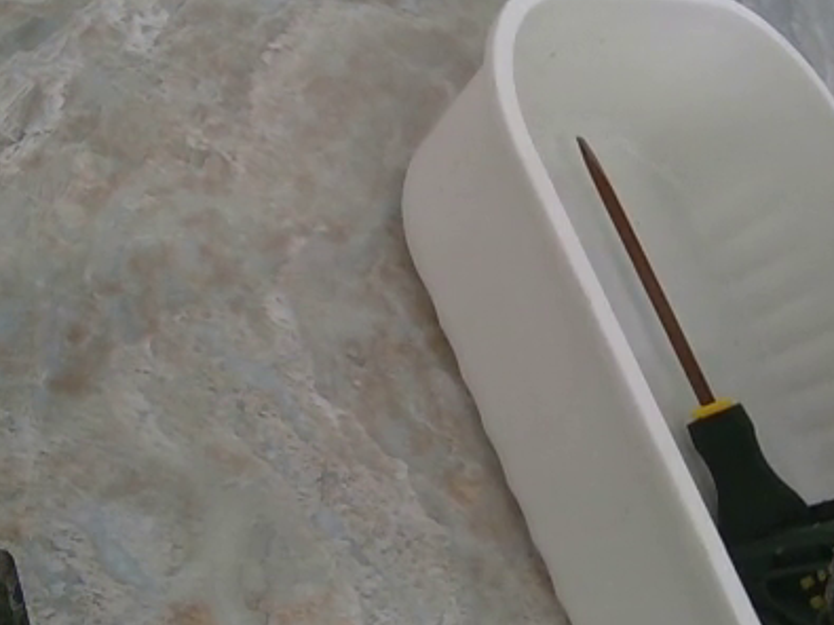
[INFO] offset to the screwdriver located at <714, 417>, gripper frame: right: 3.6 inches; down: 2.8 inches; forward: 5.5 inches
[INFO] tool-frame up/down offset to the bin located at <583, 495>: down: 2.1 inches
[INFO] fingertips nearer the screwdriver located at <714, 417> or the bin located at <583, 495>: the bin
